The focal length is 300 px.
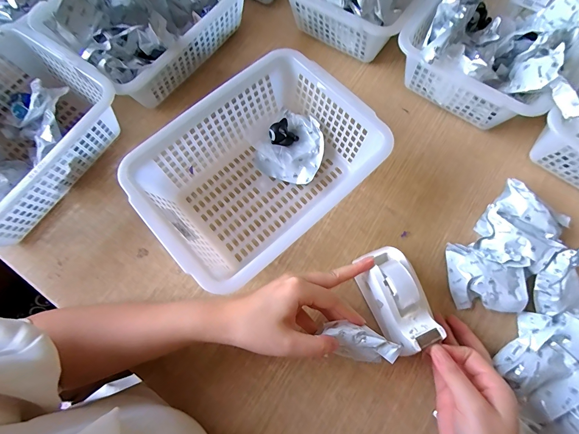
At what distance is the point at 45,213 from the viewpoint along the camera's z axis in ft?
1.34

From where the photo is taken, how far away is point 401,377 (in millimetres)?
341

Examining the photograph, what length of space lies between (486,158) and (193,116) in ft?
1.30

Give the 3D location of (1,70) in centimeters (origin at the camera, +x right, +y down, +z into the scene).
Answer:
(-40.2, -20.4, 42.5)

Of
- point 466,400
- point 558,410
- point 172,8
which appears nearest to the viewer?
point 466,400

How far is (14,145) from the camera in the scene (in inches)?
17.34

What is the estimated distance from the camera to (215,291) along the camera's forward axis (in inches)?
11.39

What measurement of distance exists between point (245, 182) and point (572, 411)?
43.4 cm

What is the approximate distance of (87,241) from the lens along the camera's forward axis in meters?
0.41

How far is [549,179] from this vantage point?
0.41 metres

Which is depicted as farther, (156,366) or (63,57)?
(63,57)

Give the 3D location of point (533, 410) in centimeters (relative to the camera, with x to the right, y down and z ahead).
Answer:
(25.2, 20.1, 31.5)

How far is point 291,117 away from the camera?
430mm

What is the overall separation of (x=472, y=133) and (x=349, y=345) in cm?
35.1

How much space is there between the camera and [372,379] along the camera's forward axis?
0.34m

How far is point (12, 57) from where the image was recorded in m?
0.43

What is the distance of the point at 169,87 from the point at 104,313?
0.32 metres

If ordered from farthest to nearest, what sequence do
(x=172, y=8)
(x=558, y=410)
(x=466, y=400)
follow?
(x=172, y=8), (x=558, y=410), (x=466, y=400)

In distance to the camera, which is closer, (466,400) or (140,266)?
(466,400)

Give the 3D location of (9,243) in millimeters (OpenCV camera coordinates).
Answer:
(-350, 33, 380)

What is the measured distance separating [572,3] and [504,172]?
0.782 ft

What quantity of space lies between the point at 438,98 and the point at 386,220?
7.64 inches

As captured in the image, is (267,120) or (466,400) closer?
(466,400)
